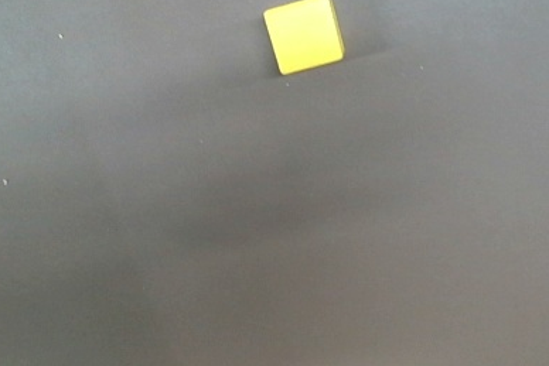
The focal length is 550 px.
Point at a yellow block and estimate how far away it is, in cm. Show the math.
Location: (303, 28)
Endpoints: (296, 1), (314, 67)
Span in pixels = sqrt((314 - 296)**2 + (67 - 1)**2) = 68 px
Actual span ~ 5.0 cm
Distance = focal length * actual span / span in pixels = 550 * 5.0 / 68 = 40.4 cm
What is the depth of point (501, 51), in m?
0.454
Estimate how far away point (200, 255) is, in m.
0.533
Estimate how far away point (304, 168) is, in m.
0.499
